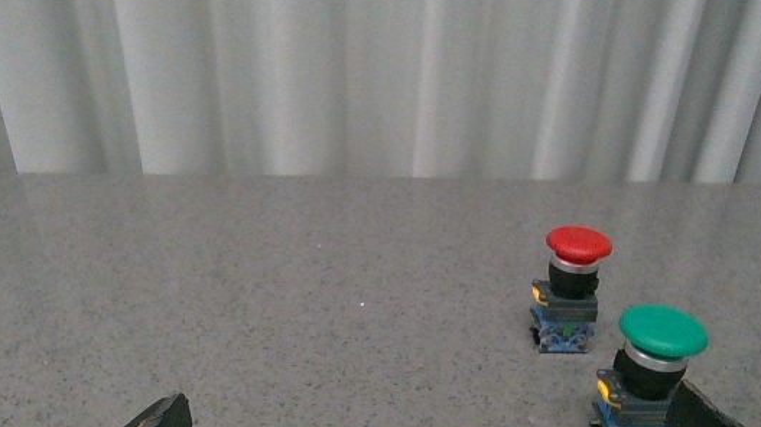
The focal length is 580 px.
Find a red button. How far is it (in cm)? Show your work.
Pixel: (576, 245)
Edge pixels: (549, 245), (611, 245)
Span in the image = 611 - 549 = 62 px
Real span ~ 3.6 cm
Depth = focal length * real span / span in the image = 580 * 3.6 / 62 = 33.7 cm
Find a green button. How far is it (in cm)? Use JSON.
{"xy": [663, 332], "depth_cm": 26.8}
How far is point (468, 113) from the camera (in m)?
0.66
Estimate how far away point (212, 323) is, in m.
0.41
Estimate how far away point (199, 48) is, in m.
0.64
